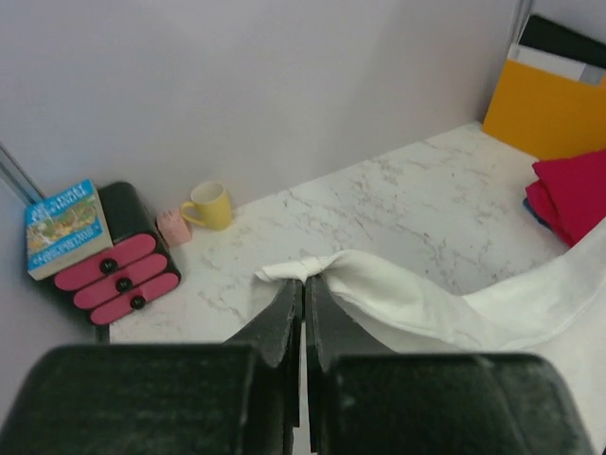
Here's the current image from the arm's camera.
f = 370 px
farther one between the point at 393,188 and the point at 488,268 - The point at 393,188
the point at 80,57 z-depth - 25.0 in
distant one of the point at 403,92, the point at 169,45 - The point at 403,92
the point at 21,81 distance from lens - 24.5 in
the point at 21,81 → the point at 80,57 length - 4.1 in
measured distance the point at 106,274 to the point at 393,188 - 26.6 in
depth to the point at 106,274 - 27.0 in
